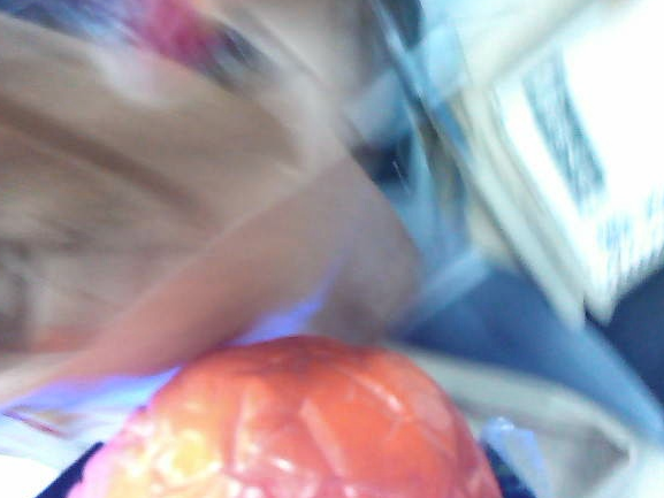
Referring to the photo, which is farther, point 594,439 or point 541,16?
point 594,439

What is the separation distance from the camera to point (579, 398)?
24.3 centimetres

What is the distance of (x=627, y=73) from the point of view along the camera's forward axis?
19.3cm

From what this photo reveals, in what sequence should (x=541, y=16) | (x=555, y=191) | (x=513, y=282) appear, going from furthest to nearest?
1. (x=513, y=282)
2. (x=555, y=191)
3. (x=541, y=16)

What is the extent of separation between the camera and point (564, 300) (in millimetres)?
252

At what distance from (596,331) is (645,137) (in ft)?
0.341

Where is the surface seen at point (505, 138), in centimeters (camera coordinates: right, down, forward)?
(6.6, -4.2, 19.9)

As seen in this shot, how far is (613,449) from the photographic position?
23.0 centimetres

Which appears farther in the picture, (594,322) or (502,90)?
(594,322)

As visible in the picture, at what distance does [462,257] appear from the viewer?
28.5 cm

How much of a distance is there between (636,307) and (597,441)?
0.073 metres

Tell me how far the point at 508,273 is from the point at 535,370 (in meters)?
0.053

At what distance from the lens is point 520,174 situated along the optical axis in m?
0.209

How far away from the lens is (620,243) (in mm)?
239

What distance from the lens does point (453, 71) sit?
183 millimetres

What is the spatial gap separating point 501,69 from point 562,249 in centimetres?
9.1

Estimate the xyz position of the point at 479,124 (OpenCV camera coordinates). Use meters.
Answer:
(0.055, -0.047, 0.196)

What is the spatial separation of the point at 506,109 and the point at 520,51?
0.021 metres

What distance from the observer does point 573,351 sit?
0.855 feet

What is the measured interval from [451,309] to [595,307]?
0.073 meters

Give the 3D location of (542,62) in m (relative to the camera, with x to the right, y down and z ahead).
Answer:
(0.075, -0.066, 0.185)

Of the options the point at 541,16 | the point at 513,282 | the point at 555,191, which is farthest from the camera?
the point at 513,282
